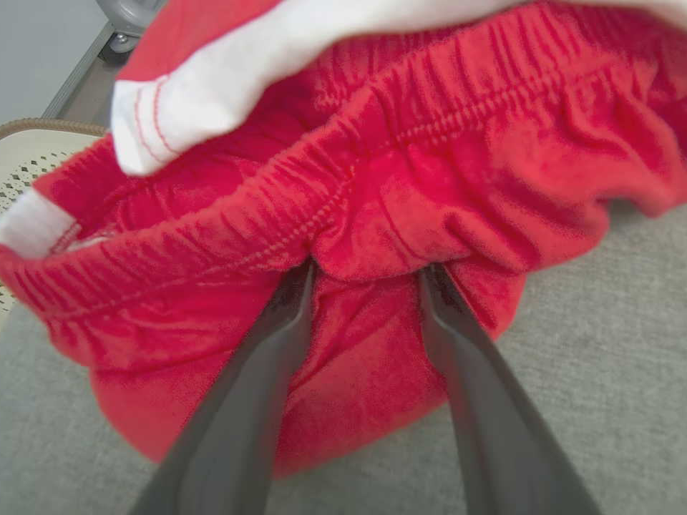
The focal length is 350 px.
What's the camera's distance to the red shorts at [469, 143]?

About 8.0cm from the camera.

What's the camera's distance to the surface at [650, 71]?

About 7.4cm from the camera.

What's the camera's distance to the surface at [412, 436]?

About 8.7cm from the camera.

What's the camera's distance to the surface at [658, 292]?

About 9.0cm from the camera.

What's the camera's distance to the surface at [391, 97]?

About 7.9cm from the camera.

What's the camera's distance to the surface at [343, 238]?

About 8.8cm from the camera.

